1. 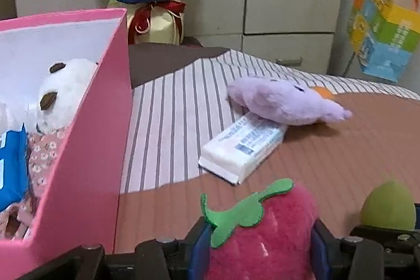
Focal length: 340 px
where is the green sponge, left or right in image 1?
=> right
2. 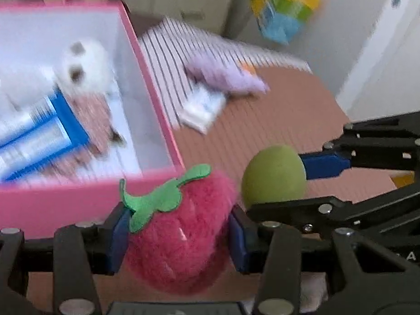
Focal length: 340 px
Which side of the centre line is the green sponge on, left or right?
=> right
